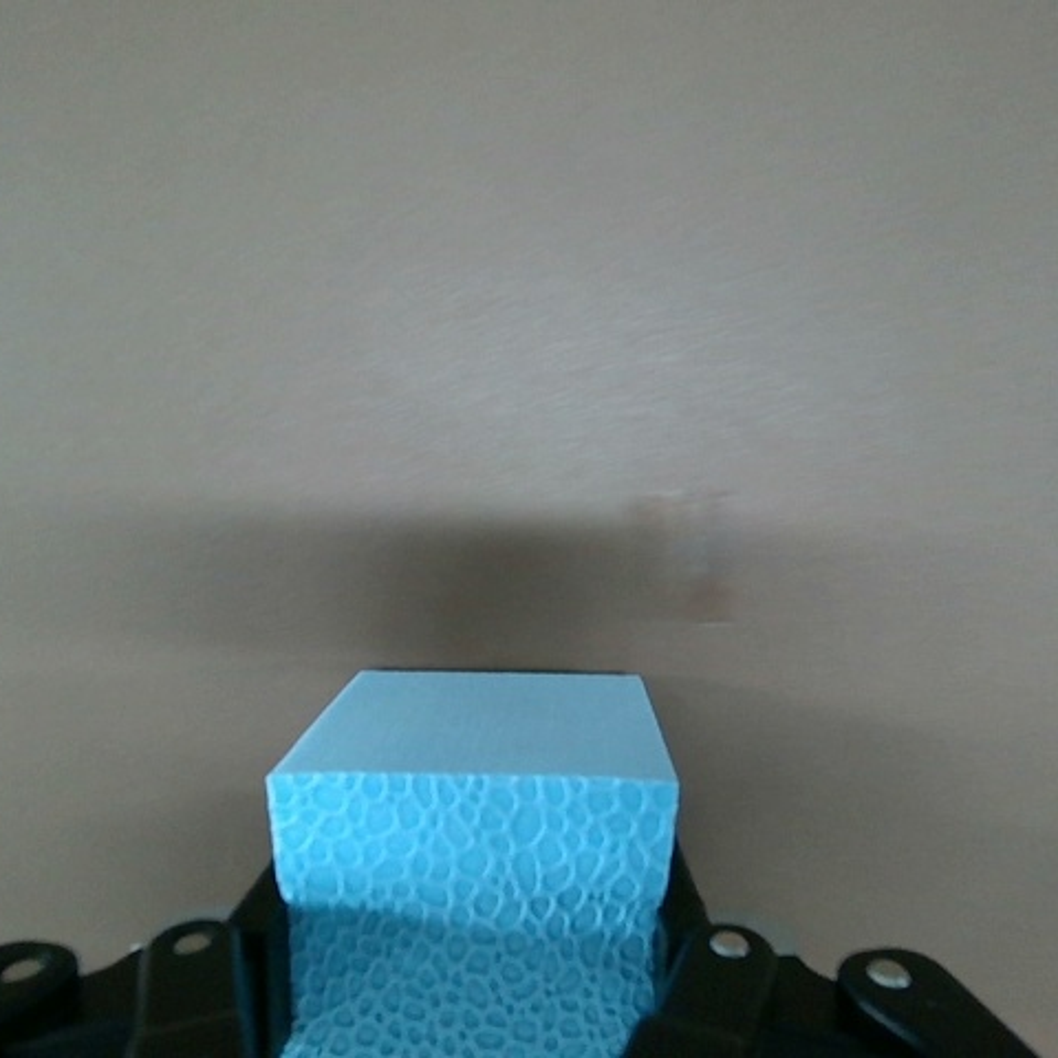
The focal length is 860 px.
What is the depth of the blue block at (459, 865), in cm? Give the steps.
Physical size ≈ 5.9 cm
Edges: (276, 865), (666, 865)
Size in pixels = 666 − 276 = 390 px
Distance = focal length × physical size ÷ size in pixels = 860 × 5.9 ÷ 390 = 13.0 cm
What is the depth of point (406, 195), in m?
0.19
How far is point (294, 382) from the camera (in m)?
0.19
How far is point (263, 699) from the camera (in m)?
0.20
